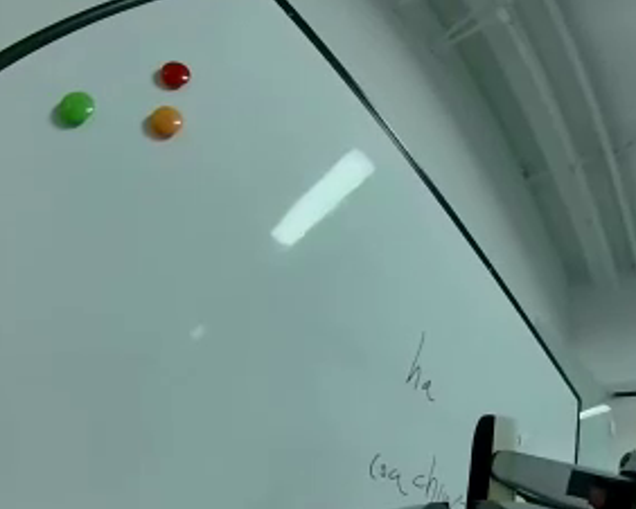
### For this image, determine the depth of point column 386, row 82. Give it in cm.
about 126.1cm

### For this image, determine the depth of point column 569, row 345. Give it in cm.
about 199.9cm

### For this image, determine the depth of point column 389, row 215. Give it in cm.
about 47.4cm

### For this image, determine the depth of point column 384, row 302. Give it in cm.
about 41.3cm

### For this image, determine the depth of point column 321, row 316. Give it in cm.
about 35.7cm

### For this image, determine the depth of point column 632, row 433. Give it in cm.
about 124.4cm

